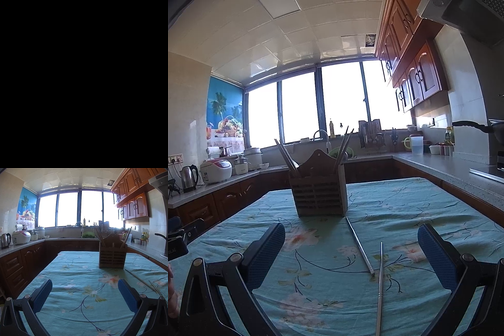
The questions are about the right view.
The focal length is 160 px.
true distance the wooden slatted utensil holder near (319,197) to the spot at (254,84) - 2765 mm
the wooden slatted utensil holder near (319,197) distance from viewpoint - 425 mm
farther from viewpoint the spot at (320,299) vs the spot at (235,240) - the spot at (235,240)
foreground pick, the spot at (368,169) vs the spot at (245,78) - the spot at (368,169)
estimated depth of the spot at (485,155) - 521 mm
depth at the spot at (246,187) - 1403 mm
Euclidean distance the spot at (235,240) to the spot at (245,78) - 2719 mm
